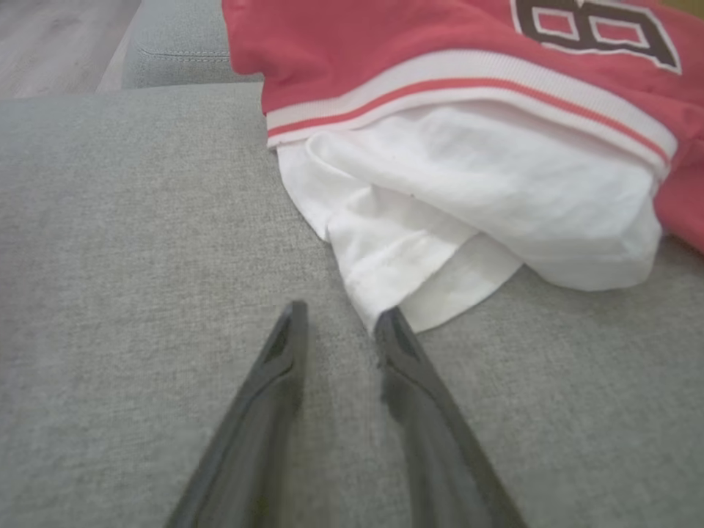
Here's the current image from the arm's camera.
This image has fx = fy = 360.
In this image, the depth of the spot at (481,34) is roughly 115 mm.
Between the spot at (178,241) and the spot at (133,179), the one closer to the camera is the spot at (178,241).
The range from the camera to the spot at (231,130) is 179 mm.
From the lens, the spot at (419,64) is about 124 mm away.
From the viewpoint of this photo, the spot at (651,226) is 100 mm away.
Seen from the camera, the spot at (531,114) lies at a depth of 108 mm.
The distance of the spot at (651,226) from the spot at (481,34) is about 76 mm.
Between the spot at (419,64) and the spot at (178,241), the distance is 104 mm.
